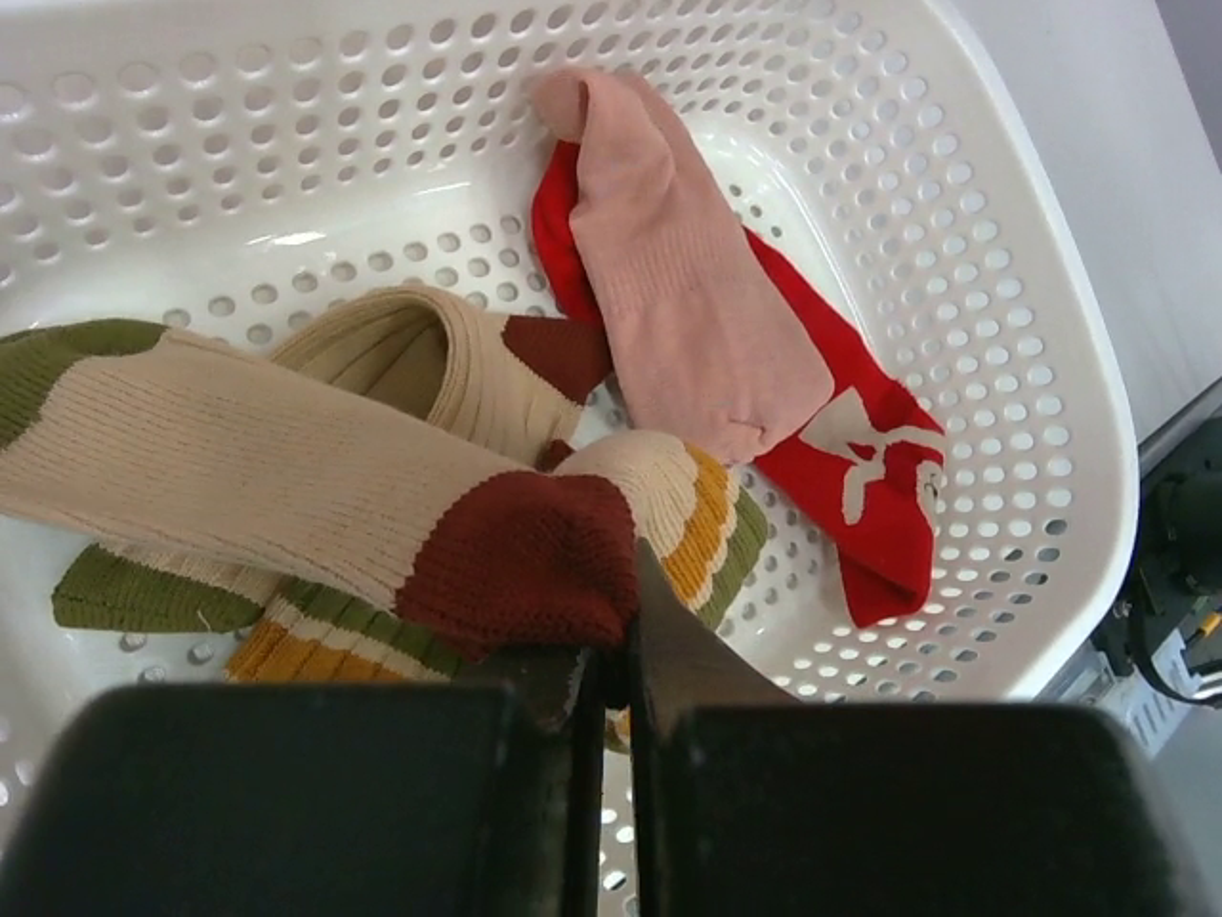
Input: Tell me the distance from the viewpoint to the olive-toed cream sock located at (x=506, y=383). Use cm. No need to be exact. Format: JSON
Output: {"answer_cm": 21}
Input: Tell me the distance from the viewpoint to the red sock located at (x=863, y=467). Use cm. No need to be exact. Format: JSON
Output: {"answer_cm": 28}
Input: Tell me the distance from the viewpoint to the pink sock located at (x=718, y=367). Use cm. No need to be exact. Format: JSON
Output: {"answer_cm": 25}
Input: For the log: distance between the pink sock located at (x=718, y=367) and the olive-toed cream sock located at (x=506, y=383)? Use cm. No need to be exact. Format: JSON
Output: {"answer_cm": 7}
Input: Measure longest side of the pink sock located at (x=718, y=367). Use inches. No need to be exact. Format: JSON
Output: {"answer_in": 5}
